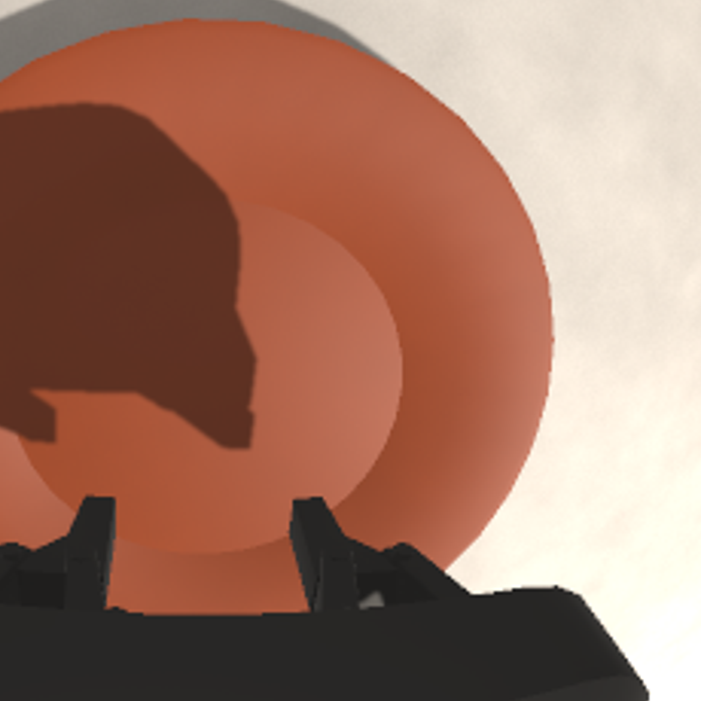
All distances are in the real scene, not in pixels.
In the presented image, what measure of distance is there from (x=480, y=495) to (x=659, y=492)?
106mm

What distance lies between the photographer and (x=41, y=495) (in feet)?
0.515

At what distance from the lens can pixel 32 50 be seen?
4.58 inches

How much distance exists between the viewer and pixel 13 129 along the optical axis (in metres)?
0.110

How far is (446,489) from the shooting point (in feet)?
0.598

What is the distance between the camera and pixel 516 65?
151mm

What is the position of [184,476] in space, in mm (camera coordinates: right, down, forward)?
(-46, 36, 167)

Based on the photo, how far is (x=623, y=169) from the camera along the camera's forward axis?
0.171 meters

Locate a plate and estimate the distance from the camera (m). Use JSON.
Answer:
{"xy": [202, 315], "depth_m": 0.150}

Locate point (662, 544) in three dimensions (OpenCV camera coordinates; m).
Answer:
(0.148, 0.086, 0.251)

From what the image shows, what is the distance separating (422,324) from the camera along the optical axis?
6.46 inches

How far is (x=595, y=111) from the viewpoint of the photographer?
16.2 centimetres
